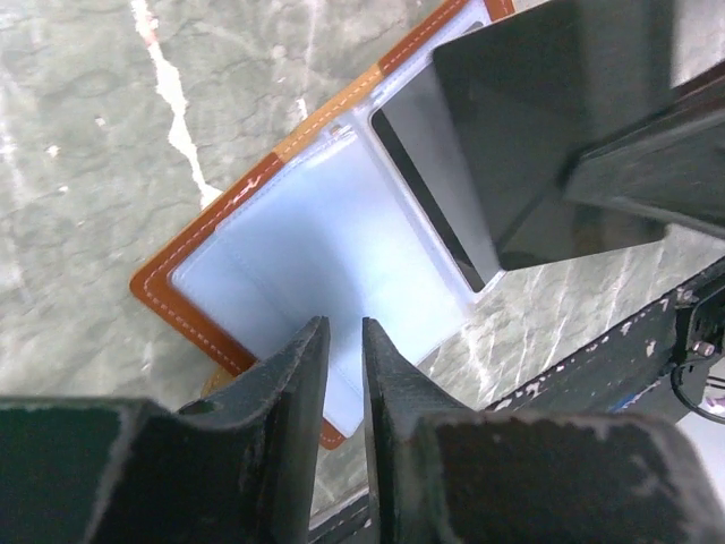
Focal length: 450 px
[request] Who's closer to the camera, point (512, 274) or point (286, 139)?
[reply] point (286, 139)
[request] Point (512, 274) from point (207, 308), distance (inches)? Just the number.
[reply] 5.4
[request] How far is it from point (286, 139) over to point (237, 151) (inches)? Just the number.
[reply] 0.6
